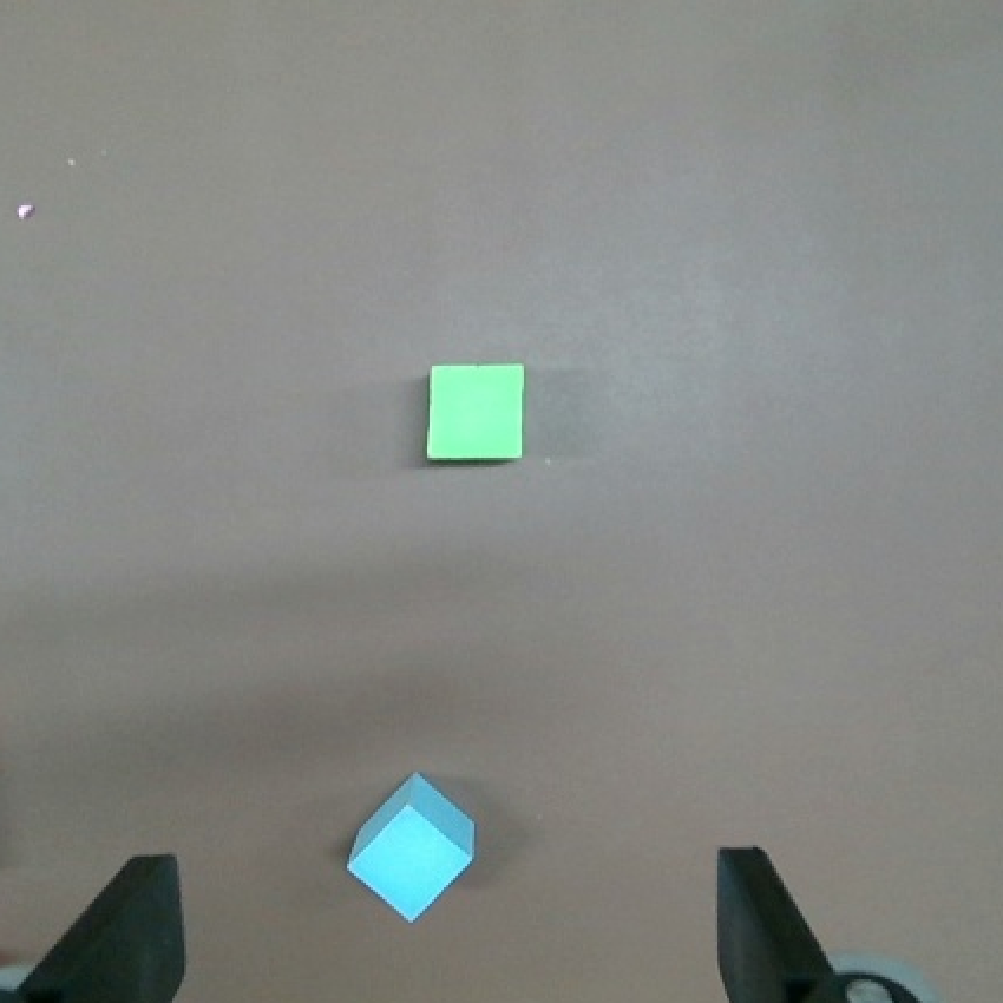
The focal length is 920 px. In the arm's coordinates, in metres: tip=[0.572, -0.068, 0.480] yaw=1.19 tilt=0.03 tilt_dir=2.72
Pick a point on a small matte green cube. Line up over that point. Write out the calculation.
Small matte green cube: pixel (473, 397)
Spot straight below the gripper: (490, 558)
Offset right in the image ~ -0.008 m
Offset up in the image ~ 0.109 m
Image right, in the arm's axes = (cos(yaw), sin(yaw)) = (cos(1.19), sin(1.19)) = (0.372, 0.928)
Image up, in the arm's axes = (-sin(yaw), cos(yaw)) = (-0.928, 0.372)
Move = offset right * image right + offset up * image up = -0.008 * (0.372, 0.928) + 0.109 * (-0.928, 0.372) = (-0.104, 0.033) m
New position = tip + move = (0.572, -0.068) + (-0.104, 0.033) = (0.468, -0.035) m
Distance to move = sqrt((-0.104)**2 + 0.033**2) = 0.109 m
Lined up to begin with (within 0.02 m)? 0.109 >= 0.02, so no
